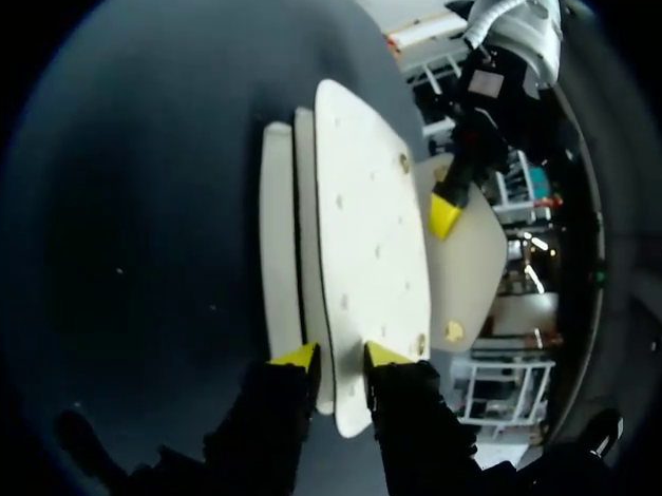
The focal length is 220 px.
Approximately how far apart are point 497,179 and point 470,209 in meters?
2.862

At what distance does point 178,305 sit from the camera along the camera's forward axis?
3.61 inches

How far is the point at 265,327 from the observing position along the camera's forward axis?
5.02 inches

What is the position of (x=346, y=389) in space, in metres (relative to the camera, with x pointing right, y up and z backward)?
(0.007, -0.071, -0.096)

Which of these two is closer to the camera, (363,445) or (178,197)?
(178,197)

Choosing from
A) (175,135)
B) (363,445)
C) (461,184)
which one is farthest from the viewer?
(363,445)

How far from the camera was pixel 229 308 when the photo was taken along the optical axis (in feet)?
0.370

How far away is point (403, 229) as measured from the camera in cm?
15.0

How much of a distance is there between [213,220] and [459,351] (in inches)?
8.60

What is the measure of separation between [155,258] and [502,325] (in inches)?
182.10

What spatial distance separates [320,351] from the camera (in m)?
0.103

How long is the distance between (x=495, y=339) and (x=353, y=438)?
335.7cm

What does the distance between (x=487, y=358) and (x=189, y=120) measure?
3.507m

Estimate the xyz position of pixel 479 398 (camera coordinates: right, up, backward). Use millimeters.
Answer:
(2384, -2408, -2399)

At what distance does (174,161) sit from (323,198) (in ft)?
0.285

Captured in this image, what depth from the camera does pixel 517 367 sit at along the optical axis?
1.914 metres

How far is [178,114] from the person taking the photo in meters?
0.094

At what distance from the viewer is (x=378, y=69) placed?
34.4cm

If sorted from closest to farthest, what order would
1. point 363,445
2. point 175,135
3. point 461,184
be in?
point 175,135
point 461,184
point 363,445

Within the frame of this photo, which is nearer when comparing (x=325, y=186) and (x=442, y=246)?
(x=325, y=186)

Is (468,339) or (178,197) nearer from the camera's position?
(178,197)

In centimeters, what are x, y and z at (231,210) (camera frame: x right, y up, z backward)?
(-5.8, 2.2, -12.1)

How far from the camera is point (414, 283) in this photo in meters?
0.154
